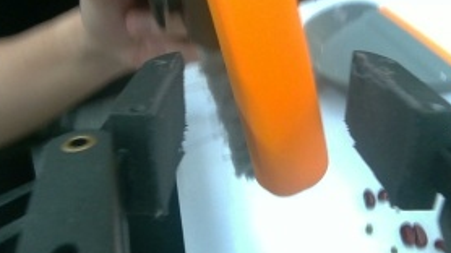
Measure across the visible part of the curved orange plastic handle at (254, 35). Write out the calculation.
True size ≈ 1.9 cm
Opposite edges: (221, 45), (300, 22)
Size in the image = √((300 − 221)² + (45 − 22)²) = 82 px
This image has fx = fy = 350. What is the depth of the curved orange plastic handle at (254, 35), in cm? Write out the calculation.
Depth = focal length × true size ÷ size in the image = 350 × 1.9 ÷ 82 = 8.1 cm
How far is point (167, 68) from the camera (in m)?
0.100
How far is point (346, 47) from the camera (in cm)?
42.3
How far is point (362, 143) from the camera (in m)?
0.094
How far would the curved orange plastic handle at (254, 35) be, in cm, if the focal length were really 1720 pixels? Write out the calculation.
Depth = focal length × true size ÷ size in the image = 1720 × 1.9 ÷ 82 = 39.9 cm
